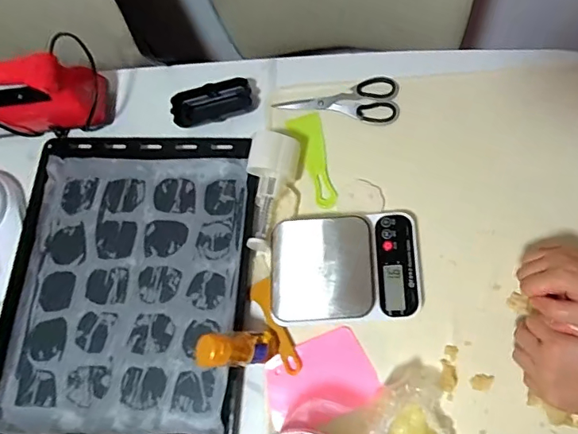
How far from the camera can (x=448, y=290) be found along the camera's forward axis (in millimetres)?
548

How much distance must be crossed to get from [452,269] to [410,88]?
0.256 m

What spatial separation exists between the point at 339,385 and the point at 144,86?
0.502m

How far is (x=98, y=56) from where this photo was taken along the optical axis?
2.732ft

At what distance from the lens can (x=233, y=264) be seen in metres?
0.612

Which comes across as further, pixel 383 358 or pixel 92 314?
pixel 92 314

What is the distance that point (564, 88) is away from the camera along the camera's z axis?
0.586 meters

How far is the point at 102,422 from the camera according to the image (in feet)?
1.950

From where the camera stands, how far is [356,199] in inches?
23.41

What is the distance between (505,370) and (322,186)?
316 mm

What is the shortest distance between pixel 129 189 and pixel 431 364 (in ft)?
1.501

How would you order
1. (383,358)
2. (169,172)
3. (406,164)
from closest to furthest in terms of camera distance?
(383,358), (406,164), (169,172)

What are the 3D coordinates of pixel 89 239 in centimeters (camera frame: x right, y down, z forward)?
(-25.7, 2.9, 66.3)

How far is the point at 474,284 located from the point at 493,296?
0.027 m

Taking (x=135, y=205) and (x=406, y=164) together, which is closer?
(x=406, y=164)

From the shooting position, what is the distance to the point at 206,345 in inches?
20.20

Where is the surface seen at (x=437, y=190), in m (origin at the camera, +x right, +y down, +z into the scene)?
(0.198, -0.035, 0.589)

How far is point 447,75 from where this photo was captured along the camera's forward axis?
2.014ft

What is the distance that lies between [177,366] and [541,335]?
425 millimetres

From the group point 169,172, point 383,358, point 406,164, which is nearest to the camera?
point 383,358

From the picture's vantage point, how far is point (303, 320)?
1.796 feet

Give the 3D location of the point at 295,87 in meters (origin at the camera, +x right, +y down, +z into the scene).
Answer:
(0.012, -0.186, 0.660)

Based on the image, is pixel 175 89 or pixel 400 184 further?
pixel 175 89
